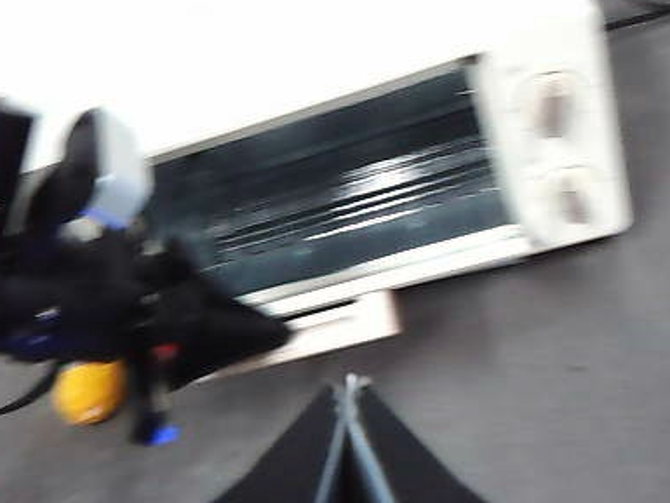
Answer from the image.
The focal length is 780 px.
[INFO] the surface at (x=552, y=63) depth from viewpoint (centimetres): 45.9
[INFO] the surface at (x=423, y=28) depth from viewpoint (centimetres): 48.6
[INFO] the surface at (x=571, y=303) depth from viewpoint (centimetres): 55.6
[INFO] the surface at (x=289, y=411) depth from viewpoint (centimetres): 57.4
